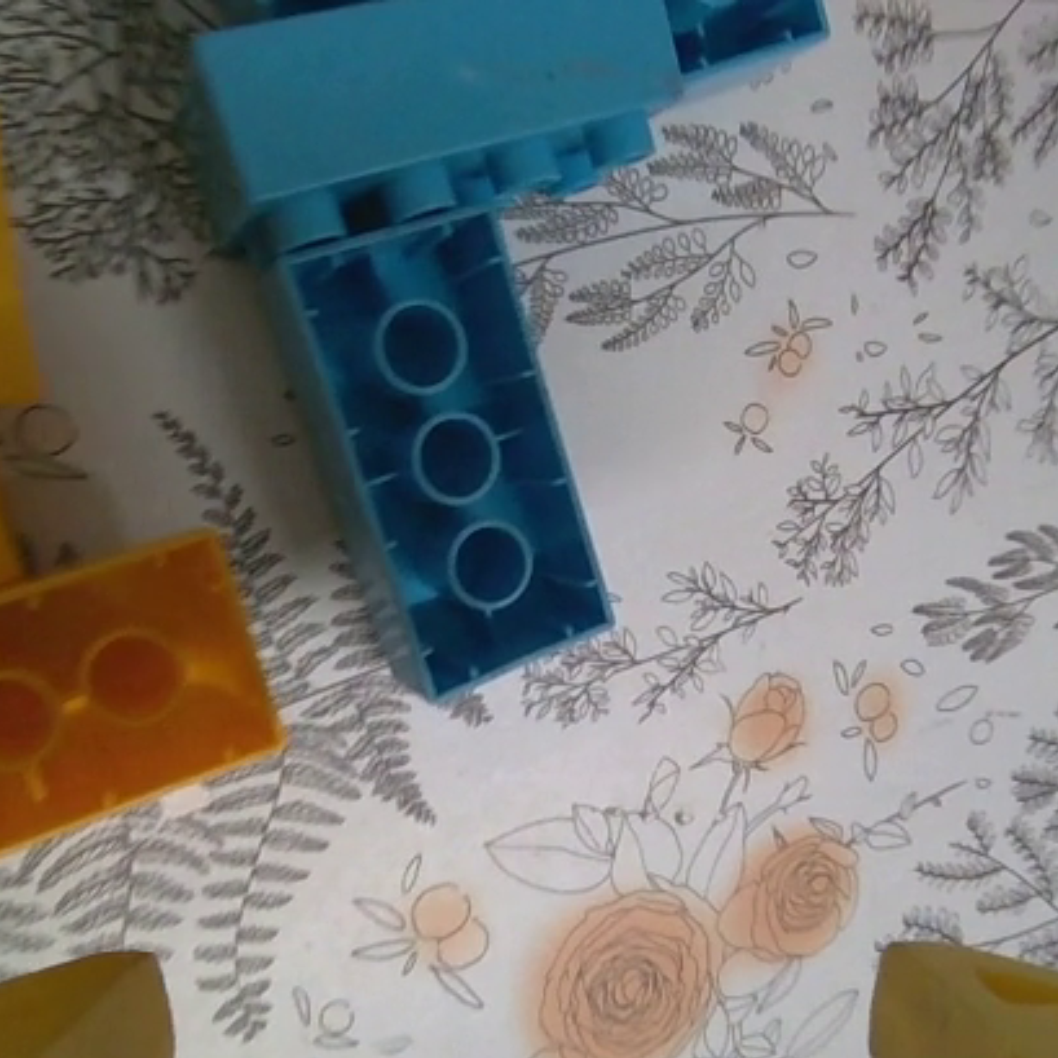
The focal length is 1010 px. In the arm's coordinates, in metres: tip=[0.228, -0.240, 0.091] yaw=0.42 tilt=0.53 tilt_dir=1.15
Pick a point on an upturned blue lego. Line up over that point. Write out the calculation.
Upturned blue lego: at (443, 479)
Spot straight below the gripper: (329, 790)
Error right in the picture ≈ 0.014 m
Error up in the picture ≈ 0.049 m
Picture right, in the arm's axes = (cos(yaw), sin(yaw)) = (cos(0.42), sin(0.42)) = (0.913, 0.408)
Picture up, in the arm's axes = (-sin(yaw), cos(yaw)) = (-0.408, 0.913)
Move = error right * picture right + error up * picture up = 0.014 * (0.913, 0.408) + 0.049 * (-0.408, 0.913) = (-0.007, 0.050) m
Target = tip + move = (0.228, -0.240) + (-0.007, 0.050) = (0.221, -0.190) m
Distance to move = sqrt((-0.007)^2 + 0.050^2) = 0.050 m
Lined up to begin with (within 0.02 m)? 0.050 >= 0.02, so no
